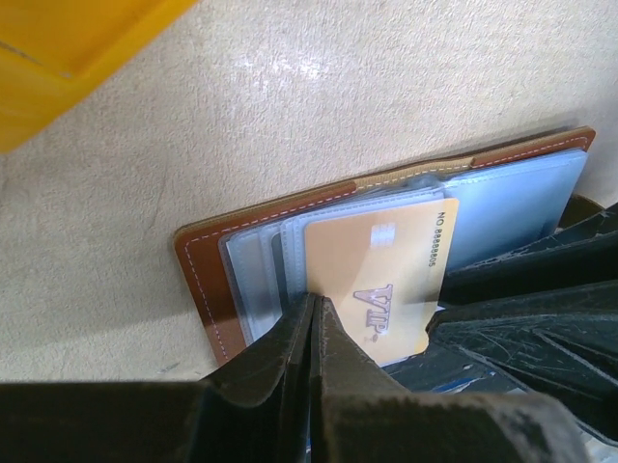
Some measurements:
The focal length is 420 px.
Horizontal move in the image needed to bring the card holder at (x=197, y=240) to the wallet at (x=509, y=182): right.
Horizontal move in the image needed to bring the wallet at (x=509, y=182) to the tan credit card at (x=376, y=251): left.
